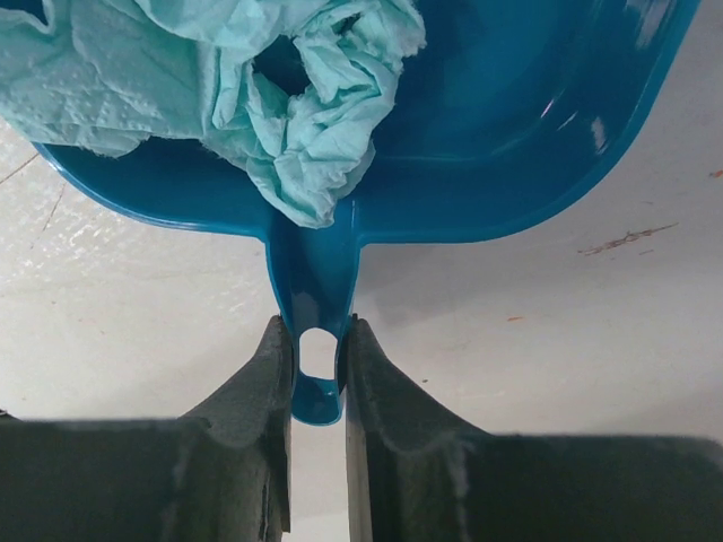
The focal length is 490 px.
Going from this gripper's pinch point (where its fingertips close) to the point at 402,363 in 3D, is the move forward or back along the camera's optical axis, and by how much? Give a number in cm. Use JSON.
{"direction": "forward", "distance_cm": 3.1}

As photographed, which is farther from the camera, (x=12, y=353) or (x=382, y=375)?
(x=12, y=353)

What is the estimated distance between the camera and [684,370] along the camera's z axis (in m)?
0.17

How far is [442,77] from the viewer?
10.7 cm

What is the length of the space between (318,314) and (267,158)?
0.05 m

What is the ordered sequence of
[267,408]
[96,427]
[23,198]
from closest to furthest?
[96,427] < [267,408] < [23,198]

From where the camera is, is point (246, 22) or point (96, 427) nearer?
point (96, 427)

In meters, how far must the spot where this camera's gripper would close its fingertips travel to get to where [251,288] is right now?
0.03

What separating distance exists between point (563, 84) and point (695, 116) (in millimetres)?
35

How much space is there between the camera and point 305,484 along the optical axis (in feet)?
0.84

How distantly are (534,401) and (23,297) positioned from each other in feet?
0.64

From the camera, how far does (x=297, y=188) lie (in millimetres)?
96

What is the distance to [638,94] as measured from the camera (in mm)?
85

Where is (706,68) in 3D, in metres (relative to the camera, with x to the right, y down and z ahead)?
(0.072, -0.043, 0.107)

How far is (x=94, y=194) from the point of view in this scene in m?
0.10

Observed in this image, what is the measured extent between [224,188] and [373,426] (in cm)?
6.3

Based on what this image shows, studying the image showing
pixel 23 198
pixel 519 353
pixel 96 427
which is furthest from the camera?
pixel 519 353

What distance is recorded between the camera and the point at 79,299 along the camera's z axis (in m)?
0.17

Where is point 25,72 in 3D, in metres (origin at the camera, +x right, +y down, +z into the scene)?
(-0.054, -0.032, 0.073)

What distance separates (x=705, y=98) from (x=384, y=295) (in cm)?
9.4

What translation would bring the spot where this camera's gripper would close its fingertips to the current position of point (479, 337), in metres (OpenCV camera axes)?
(0.052, 0.005, 0.019)

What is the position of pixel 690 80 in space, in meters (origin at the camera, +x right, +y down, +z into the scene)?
(0.070, -0.041, 0.109)

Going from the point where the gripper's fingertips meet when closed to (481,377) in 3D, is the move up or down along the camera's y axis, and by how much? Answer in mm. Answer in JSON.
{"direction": "down", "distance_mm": 23}

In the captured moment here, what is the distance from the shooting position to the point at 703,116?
114 mm

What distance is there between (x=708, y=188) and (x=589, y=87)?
0.05 metres

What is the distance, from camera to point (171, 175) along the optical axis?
10.7 cm

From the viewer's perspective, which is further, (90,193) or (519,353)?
(519,353)
